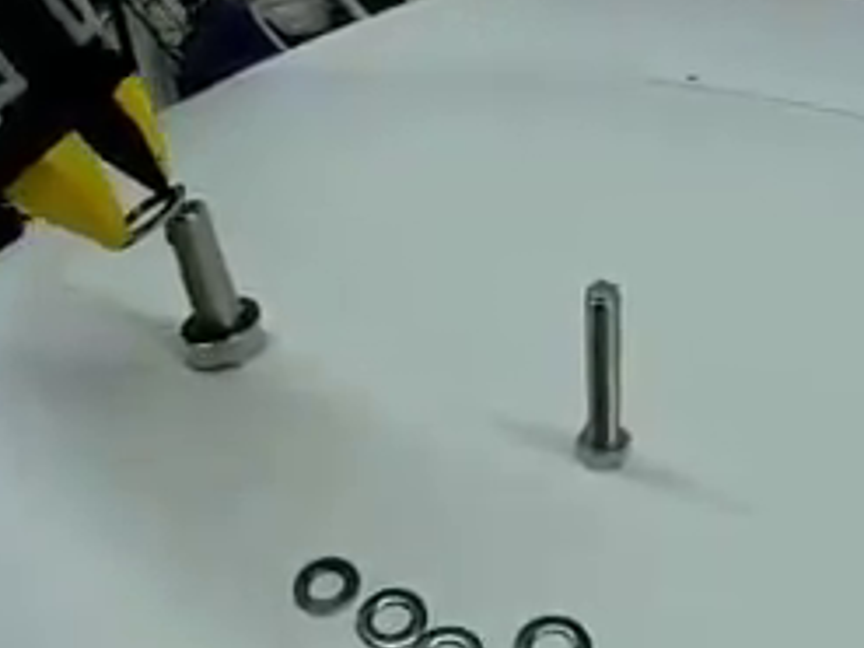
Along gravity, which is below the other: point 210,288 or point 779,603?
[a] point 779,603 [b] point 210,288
[a] point 779,603
